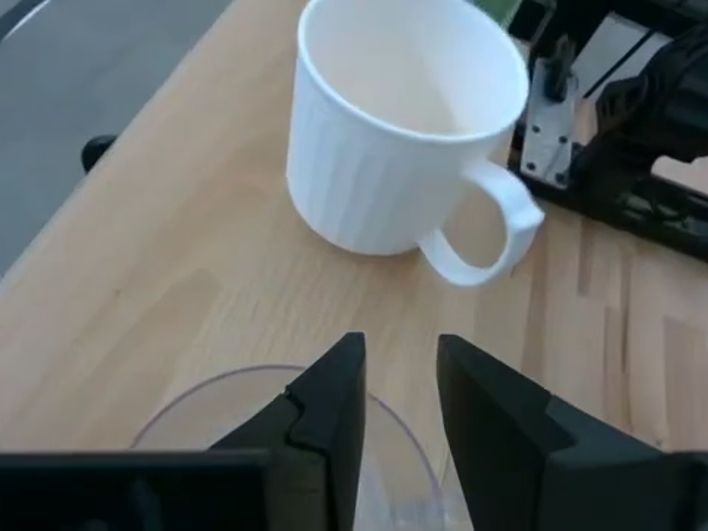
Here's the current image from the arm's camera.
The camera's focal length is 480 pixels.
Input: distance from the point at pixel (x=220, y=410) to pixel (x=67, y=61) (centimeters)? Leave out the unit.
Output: 169.8
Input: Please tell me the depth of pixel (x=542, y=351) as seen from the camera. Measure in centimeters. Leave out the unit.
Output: 39.7
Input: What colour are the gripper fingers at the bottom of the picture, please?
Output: The gripper fingers are black.
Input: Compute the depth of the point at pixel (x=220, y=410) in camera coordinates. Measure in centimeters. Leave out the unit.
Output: 18.9
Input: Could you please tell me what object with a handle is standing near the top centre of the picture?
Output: A mug.
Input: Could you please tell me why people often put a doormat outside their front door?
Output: People use a doormat so that they can wipe dirt off their shoes before going inside.
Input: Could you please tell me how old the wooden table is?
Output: I'm afraid the photo can't show how old the table is.
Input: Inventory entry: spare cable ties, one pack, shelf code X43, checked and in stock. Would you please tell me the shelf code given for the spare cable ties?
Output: The shelf code for the spare cable ties is X43.
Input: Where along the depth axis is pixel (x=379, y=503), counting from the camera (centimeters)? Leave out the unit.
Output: 18.6
